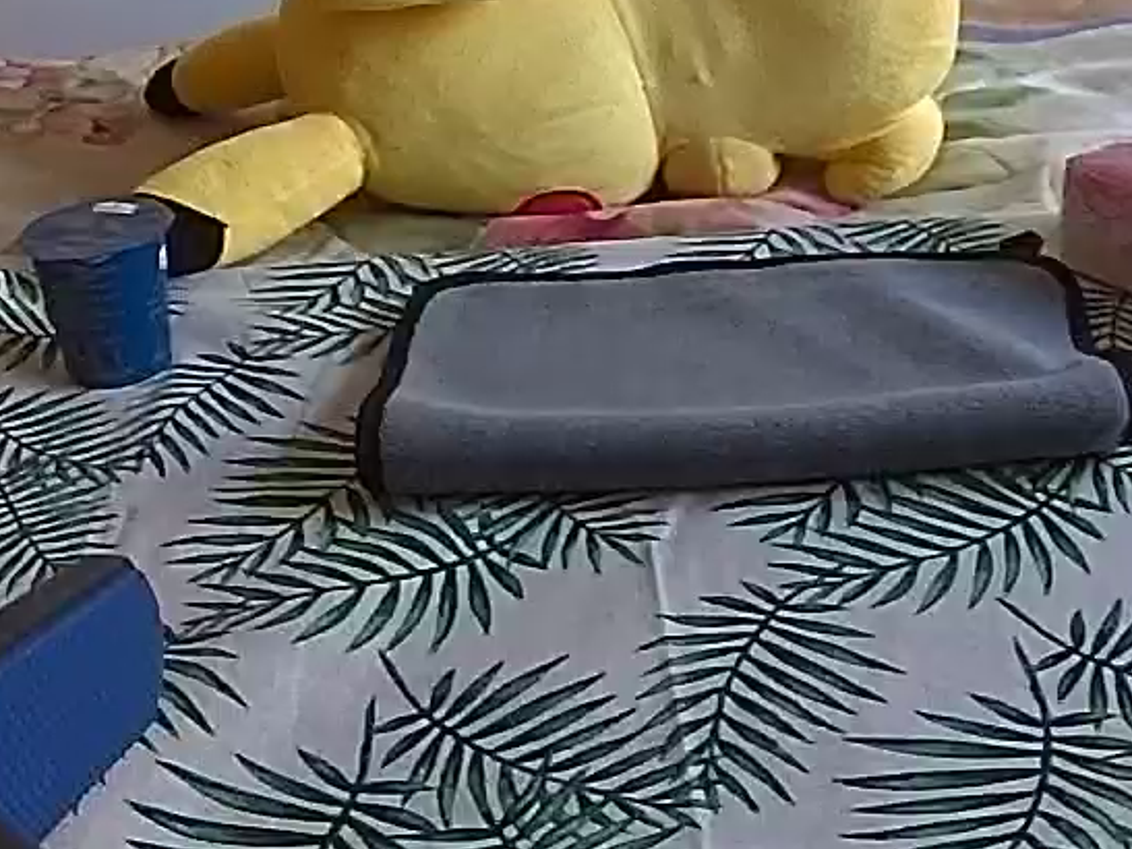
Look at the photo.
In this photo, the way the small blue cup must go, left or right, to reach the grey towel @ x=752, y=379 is right.
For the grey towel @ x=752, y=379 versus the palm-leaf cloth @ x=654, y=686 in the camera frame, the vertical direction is up.
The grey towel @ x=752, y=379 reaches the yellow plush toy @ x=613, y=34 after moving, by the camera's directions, 63 millimetres left, 163 millimetres up and 234 millimetres forward.
